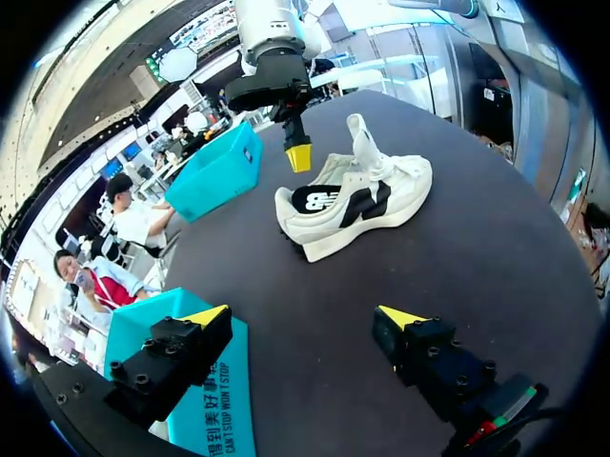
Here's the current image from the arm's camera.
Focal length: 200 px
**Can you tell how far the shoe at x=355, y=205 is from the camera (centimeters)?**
about 27.4 cm

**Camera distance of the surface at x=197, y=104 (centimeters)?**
about 470.7 cm

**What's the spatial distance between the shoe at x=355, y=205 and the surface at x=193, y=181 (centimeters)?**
about 49.6 cm

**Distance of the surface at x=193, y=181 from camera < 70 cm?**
yes

